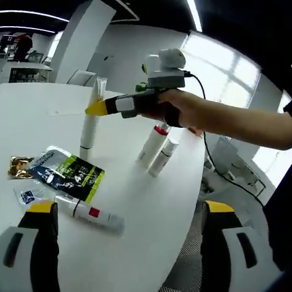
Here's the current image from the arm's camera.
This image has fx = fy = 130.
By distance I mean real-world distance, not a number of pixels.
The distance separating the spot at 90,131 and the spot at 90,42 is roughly 302 cm.
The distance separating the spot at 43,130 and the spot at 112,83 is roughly 307 cm.
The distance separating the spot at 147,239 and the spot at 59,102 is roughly 66 cm.
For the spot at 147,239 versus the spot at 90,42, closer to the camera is the spot at 147,239.
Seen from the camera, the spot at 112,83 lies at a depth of 290 cm.
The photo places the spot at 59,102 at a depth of 50 cm.
